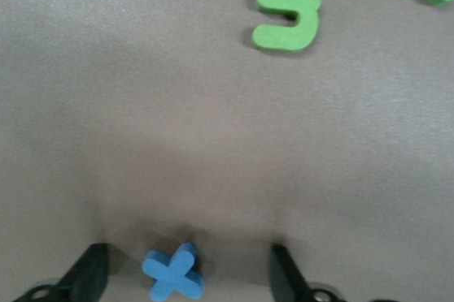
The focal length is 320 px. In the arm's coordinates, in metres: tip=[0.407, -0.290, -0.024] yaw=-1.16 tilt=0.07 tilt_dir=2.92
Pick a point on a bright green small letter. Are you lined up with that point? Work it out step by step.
Bright green small letter: at (299, 2)
Where the gripper would land: (187, 266)
Offset right in the picture ≈ 0.050 m
Offset up in the picture ≈ 0.121 m
Picture right, in the arm's axes = (cos(yaw), sin(yaw)) = (cos(-1.16), sin(-1.16)) = (0.399, -0.917)
Picture up, in the arm's axes = (-sin(yaw), cos(yaw)) = (0.917, 0.399)
Move = offset right * picture right + offset up * picture up = 0.050 * (0.399, -0.917) + 0.121 * (0.917, 0.399) = (0.131, 0.002) m
Goal = tip + move = (0.407, -0.290) + (0.131, 0.002) = (0.538, -0.288) m
Distance to move = sqrt(0.131^2 + 0.002^2) = 0.131 m
Lined up (within 0.02 m)? 0.131 >= 0.02, so no
